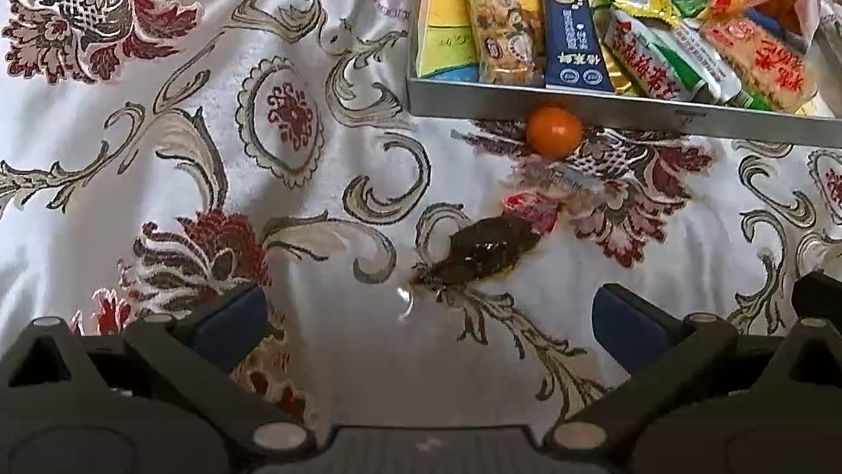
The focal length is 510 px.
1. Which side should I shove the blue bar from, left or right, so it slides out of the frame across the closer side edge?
left
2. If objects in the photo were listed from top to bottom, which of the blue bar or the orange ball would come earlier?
the blue bar
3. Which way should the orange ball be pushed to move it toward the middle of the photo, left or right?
left
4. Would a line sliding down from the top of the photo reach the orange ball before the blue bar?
no
